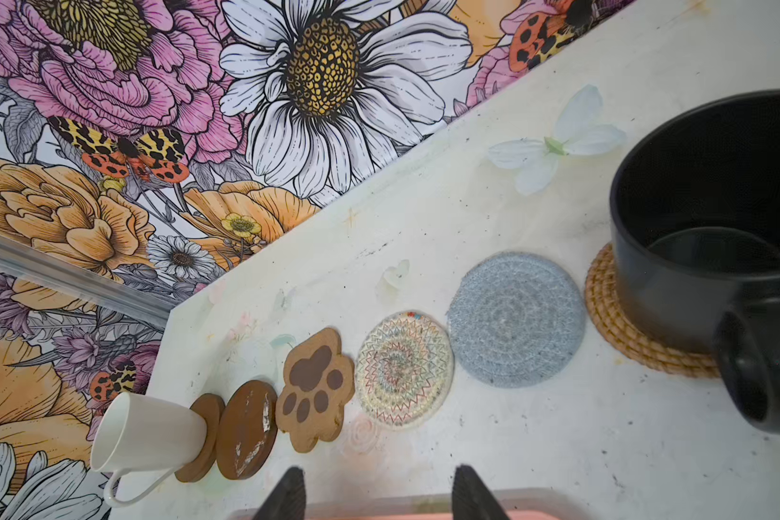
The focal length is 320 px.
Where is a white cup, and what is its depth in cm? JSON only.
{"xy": [151, 434], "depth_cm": 37.0}
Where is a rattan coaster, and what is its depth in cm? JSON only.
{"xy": [635, 345], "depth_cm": 20.4}
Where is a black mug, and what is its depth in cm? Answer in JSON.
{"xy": [727, 203], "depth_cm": 17.3}
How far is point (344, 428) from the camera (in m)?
0.319
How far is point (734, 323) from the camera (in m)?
0.140
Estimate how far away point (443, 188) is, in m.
0.363
